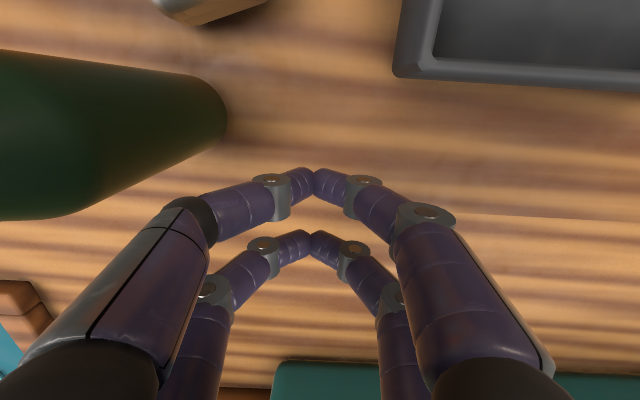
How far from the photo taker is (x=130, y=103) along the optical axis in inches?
3.96

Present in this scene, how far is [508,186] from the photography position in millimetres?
227

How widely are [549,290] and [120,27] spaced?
1.662 feet

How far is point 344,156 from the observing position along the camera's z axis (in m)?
0.22

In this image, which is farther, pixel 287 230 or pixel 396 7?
pixel 287 230

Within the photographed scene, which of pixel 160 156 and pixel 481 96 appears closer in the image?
pixel 160 156

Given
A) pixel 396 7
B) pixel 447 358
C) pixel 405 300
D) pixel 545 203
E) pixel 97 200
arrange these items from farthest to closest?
pixel 545 203 > pixel 396 7 > pixel 97 200 > pixel 405 300 > pixel 447 358

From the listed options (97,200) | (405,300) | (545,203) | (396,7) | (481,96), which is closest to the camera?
(405,300)

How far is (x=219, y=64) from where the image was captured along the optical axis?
0.19 meters

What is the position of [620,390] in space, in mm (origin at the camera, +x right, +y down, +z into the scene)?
(410, 260, 317)

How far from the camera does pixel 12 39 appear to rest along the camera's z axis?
0.590ft

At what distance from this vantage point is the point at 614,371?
0.35 meters

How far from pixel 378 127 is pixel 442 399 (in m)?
0.20

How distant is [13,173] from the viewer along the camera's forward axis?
6.7 centimetres

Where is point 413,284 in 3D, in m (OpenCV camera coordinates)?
(0.025, 0.023, 0.062)

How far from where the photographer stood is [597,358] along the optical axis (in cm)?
33.8

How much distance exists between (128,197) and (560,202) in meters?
0.44

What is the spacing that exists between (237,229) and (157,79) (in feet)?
0.34

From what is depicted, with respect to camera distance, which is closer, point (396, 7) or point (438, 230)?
point (438, 230)

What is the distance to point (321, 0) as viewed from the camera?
16.8 cm

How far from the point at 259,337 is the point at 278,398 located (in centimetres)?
7.3

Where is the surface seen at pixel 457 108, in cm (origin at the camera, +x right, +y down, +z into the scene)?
(11.8, -7.8, 19.8)

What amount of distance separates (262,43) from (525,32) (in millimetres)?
195
